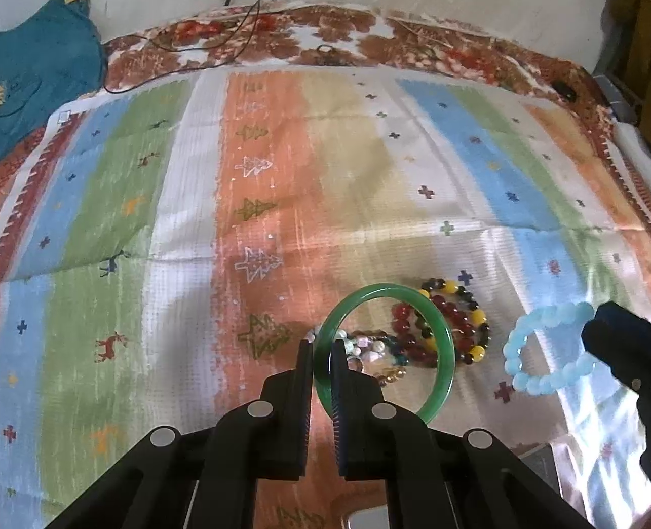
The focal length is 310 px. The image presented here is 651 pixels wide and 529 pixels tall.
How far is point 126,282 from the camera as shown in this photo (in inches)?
9.60

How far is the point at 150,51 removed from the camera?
526mm

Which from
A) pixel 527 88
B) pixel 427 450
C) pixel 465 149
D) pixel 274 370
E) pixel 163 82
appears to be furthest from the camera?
pixel 527 88

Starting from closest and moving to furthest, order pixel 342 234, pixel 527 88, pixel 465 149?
pixel 342 234 < pixel 465 149 < pixel 527 88

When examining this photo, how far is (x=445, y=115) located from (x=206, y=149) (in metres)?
0.385

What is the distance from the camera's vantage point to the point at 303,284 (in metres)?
0.268

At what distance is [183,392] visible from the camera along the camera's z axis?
201 mm

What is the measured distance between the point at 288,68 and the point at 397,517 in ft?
2.069

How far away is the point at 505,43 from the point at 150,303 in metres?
1.148

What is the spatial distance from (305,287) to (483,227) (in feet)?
0.687

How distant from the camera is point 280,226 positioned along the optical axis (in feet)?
0.976

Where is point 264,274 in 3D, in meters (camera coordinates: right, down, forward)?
(-0.053, 0.009, 0.269)

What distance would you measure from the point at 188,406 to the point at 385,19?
90.7cm

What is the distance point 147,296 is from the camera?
240mm

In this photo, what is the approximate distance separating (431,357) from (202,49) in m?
0.731

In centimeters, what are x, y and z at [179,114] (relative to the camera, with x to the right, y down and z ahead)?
(-21.9, -22.8, 39.3)

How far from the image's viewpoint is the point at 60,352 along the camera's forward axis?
0.200 metres

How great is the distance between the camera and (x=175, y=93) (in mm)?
429

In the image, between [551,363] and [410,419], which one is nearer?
[410,419]

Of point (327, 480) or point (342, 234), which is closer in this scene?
point (327, 480)

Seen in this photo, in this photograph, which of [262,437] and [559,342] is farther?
[559,342]

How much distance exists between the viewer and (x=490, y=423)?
0.209 meters

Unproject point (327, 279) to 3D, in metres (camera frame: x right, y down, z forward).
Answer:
(0.002, 0.013, 0.272)
